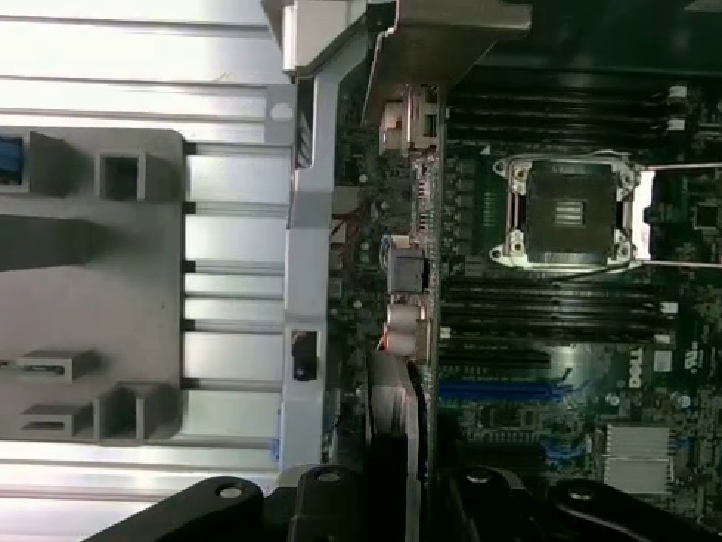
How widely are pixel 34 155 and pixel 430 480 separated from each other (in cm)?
33.1

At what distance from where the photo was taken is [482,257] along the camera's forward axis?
0.375 m

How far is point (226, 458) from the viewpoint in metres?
0.400

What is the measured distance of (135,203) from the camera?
0.386 meters

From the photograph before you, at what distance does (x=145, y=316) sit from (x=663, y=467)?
0.357 m

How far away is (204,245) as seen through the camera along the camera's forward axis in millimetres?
394

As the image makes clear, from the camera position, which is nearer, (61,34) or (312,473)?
(312,473)

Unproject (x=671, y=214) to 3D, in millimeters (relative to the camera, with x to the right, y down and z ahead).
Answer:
(202, -37, 375)

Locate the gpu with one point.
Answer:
(428,220)

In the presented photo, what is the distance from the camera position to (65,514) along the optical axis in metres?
0.400

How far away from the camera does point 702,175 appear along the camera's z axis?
373mm

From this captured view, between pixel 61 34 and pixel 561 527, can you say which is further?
pixel 61 34

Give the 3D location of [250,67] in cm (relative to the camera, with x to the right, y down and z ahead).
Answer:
(-7.4, -13.7, 38.6)

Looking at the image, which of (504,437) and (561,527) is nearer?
(561,527)

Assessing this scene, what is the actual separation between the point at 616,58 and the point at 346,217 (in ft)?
0.618

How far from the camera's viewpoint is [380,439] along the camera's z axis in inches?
4.95

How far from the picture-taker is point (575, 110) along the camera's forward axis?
0.368 metres

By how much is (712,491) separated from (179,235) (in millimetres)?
396
